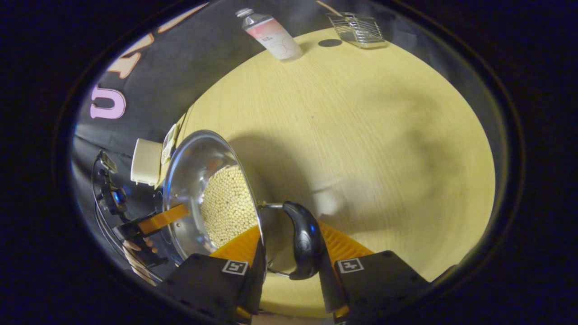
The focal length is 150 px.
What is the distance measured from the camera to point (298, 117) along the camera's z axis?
0.190 m

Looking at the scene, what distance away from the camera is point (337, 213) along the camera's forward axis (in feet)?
0.474

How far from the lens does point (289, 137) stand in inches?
7.47

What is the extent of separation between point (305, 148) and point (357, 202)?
0.312 feet

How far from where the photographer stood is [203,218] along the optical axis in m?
0.242

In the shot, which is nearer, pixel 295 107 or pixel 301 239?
pixel 301 239

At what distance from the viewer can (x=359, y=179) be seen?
0.140 meters

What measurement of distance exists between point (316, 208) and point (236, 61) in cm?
47.4

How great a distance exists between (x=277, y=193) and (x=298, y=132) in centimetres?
9.4

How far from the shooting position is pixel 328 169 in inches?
6.23

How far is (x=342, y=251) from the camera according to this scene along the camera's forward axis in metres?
0.083

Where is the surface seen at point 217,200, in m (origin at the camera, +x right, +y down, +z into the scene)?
(-0.129, 0.070, 0.231)

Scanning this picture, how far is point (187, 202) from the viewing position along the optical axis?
9.74 inches

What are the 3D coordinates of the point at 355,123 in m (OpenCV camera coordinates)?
(0.078, -0.058, 0.151)

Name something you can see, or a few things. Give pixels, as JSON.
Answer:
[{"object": "bottle", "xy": [268, 32]}]

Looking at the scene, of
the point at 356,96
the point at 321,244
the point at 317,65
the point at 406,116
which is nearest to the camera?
the point at 321,244

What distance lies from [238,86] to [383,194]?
374 mm

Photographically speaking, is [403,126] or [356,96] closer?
[403,126]
